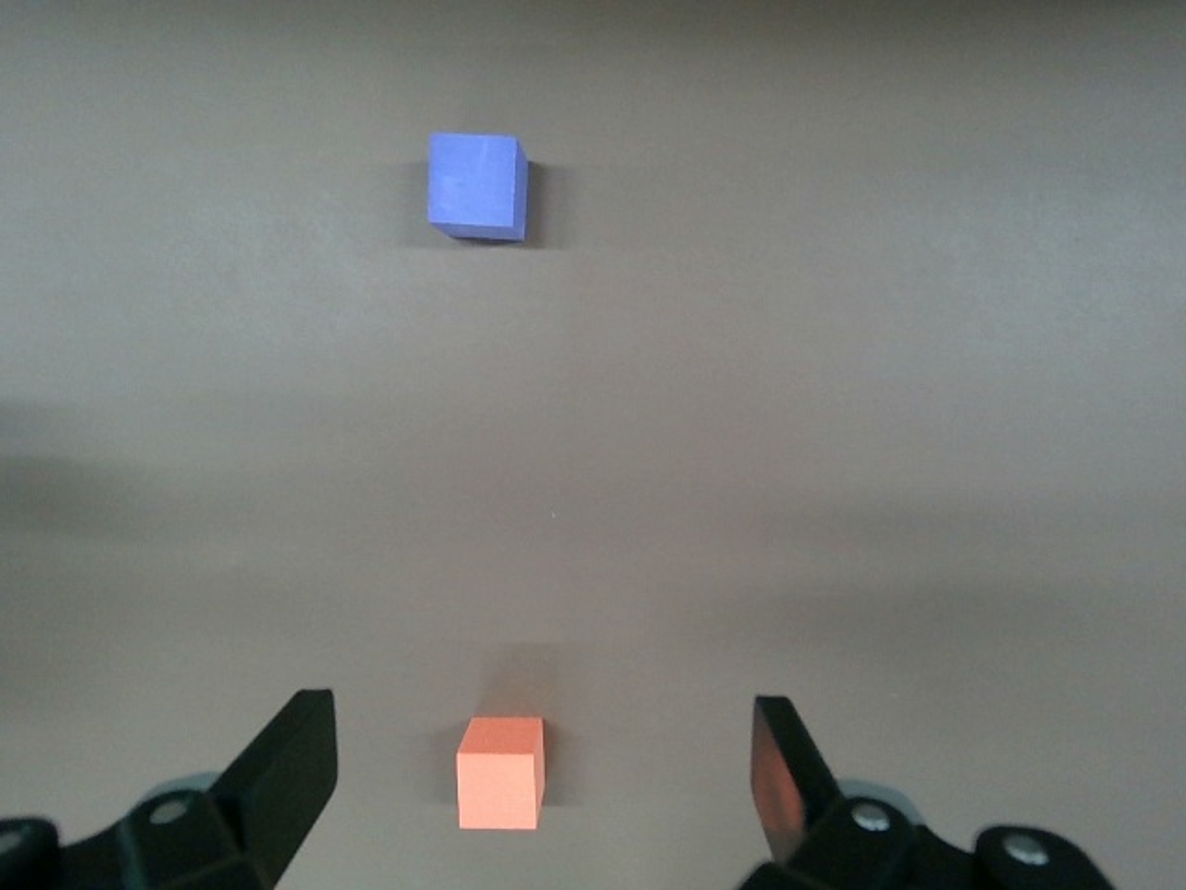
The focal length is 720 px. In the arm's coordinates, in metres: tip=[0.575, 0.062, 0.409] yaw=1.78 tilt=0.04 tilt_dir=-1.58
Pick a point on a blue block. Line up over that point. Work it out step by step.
Blue block: pixel (475, 171)
Spot straight below the gripper: (598, 467)
Offset right in the image: about -0.079 m
Offset up in the image: about 0.212 m
Image right, in the arm's axes = (cos(yaw), sin(yaw)) = (cos(1.78), sin(1.78)) = (-0.208, 0.978)
Image up, in the arm's axes = (-sin(yaw), cos(yaw)) = (-0.978, -0.208)
Move = offset right * image right + offset up * image up = -0.079 * (-0.208, 0.978) + 0.212 * (-0.978, -0.208) = (-0.191, -0.121) m
Target = tip + move = (0.575, 0.062) + (-0.191, -0.121) = (0.384, -0.059) m
Distance to move = sqrt((-0.191)^2 + (-0.121)^2) = 0.226 m
Lined up before moving (within 0.02 m)? 0.226 >= 0.02, so no
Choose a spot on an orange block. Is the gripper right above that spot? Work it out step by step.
Orange block: pixel (501, 755)
Spot straight below the gripper: (598, 467)
Offset right in the image: about -0.076 m
Offset up in the image: about -0.214 m
Image right, in the arm's axes = (cos(yaw), sin(yaw)) = (cos(1.78), sin(1.78)) = (-0.208, 0.978)
Image up, in the arm's axes = (-sin(yaw), cos(yaw)) = (-0.978, -0.208)
Move = offset right * image right + offset up * image up = -0.076 * (-0.208, 0.978) + (-0.214) * (-0.978, -0.208) = (0.225, -0.030) m
Target = tip + move = (0.575, 0.062) + (0.225, -0.030) = (0.800, 0.032) m
Distance to move = sqrt(0.225^2 + (-0.030)^2) = 0.227 m
Lined up (within 0.02 m)? 0.227 >= 0.02, so no
